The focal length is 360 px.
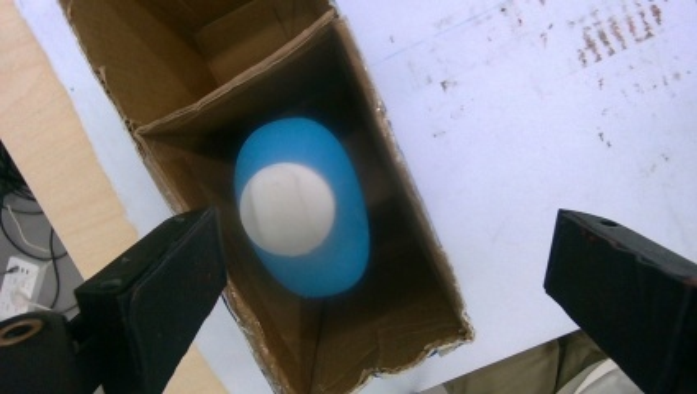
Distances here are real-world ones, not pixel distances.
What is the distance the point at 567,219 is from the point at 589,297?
1.9cm

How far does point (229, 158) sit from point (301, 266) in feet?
0.41

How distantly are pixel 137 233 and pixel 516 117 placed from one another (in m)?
0.37

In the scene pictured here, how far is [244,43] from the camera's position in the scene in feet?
0.97

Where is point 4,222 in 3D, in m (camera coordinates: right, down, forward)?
(-1.006, 0.072, 1.035)

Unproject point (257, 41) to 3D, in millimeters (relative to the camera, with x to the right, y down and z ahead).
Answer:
(-76, -129, 294)

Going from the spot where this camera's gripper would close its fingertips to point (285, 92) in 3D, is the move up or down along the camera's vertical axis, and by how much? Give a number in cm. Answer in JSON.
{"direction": "up", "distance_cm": 7.1}

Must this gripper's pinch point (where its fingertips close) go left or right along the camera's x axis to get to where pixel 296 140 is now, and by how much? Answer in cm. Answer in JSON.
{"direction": "left", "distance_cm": 3.0}

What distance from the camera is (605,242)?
0.07m

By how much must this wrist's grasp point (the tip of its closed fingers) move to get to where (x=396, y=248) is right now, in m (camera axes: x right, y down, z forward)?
(0.033, 0.037, 0.202)

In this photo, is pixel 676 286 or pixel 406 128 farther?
pixel 406 128

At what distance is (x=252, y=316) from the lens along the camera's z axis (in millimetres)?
170

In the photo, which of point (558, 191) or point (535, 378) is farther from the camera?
point (535, 378)

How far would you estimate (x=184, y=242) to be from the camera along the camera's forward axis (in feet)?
0.25

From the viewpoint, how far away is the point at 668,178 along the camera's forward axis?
0.31 meters

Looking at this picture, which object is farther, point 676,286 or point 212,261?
point 212,261

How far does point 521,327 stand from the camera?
333mm

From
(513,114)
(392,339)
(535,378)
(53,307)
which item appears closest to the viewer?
(392,339)

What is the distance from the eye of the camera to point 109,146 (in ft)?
1.06

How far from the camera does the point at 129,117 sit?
0.481 ft

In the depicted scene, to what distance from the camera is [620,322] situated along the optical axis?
0.240ft

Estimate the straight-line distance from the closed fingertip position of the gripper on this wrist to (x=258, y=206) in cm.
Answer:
4.1

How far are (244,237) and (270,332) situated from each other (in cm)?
5.5

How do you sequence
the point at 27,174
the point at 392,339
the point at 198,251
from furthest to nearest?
the point at 27,174
the point at 392,339
the point at 198,251

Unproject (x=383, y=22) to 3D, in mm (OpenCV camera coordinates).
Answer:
(30, -149, 301)

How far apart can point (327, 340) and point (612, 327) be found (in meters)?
0.18

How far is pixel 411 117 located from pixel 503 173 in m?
0.10
